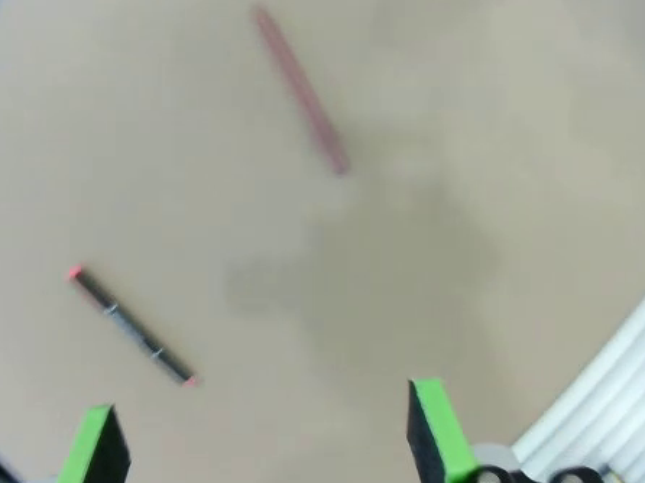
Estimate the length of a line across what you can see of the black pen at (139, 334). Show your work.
Actual span ≈ 14.1 cm
Endpoints: (72, 269), (192, 385)
Span in the image = sqrt((192 - 72)^2 + (385 - 269)^2) = 167 px
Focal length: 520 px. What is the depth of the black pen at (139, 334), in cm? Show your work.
Depth = focal length * actual span / span in the image = 520 * 14.1 / 167 = 43.9 cm
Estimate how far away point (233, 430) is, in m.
0.420
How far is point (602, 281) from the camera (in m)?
0.335
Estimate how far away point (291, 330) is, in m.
0.397
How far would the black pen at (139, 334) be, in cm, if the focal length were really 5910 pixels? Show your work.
Depth = focal length * actual span / span in the image = 5910 * 14.1 / 167 = 499.0 cm
